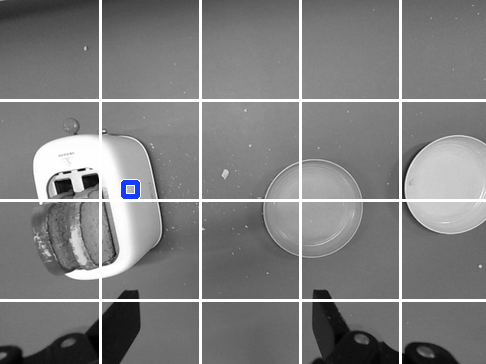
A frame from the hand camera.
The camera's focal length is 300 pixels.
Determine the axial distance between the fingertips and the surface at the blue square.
11.8 inches
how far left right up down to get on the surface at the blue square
Left by 6.7 inches, up by 1.1 inches
